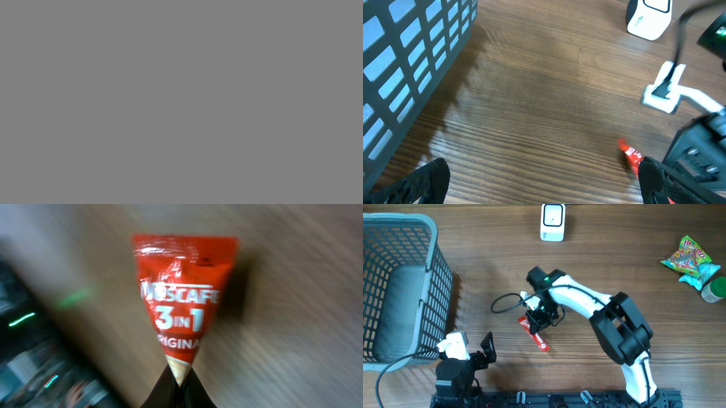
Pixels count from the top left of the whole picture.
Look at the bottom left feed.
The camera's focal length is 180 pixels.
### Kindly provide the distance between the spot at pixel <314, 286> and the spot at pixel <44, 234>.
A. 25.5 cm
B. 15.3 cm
A

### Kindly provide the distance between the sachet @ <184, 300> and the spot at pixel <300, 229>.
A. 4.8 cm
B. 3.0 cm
A

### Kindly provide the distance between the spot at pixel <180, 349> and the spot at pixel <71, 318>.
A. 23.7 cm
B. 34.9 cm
A

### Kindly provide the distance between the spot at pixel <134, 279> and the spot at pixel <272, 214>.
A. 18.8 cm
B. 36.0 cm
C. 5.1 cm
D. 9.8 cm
D

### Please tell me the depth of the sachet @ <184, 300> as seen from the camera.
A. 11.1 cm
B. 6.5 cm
B

